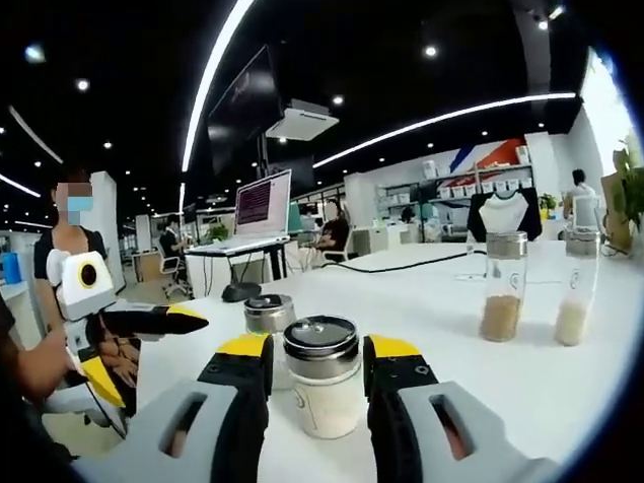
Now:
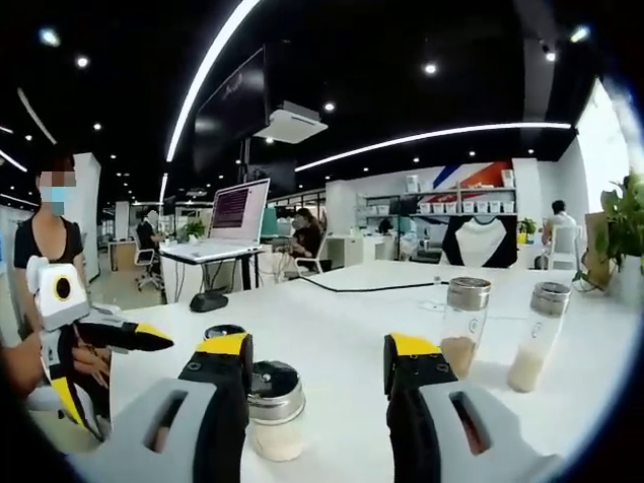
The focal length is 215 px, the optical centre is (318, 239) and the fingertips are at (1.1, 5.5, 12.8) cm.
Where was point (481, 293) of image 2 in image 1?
[519, 240]
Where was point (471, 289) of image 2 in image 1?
[508, 237]
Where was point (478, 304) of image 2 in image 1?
[517, 252]
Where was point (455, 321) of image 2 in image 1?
[496, 281]
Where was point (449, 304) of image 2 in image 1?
[490, 256]
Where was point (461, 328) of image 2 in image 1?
[503, 286]
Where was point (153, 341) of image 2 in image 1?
[186, 322]
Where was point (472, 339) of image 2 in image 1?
[515, 296]
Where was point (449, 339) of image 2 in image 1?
[493, 298]
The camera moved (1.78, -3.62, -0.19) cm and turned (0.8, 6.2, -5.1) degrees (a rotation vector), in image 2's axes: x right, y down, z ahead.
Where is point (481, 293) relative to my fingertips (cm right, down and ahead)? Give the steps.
In image 1: (519, 240)
Lens distortion: too large to triangulate
Depth ~ 17.1 cm
Right of the camera ~ 17.1 cm
Down from the camera ~ 5.7 cm
Offset = (right, down, depth) - fingertips = (17.1, 5.7, 17.1) - (1.1, 5.5, 12.8) = (16.0, 0.2, 4.3) cm
Would closing now pinch that exact spot? no
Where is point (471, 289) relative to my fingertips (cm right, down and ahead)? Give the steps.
In image 1: (508, 237)
Lens distortion: too large to triangulate
Depth ~ 17.7 cm
Right of the camera ~ 15.8 cm
Down from the camera ~ 5.2 cm
Offset = (right, down, depth) - fingertips = (15.8, 5.2, 17.7) - (1.1, 5.5, 12.8) = (14.7, -0.3, 4.9) cm
Would closing now pinch that exact spot? no
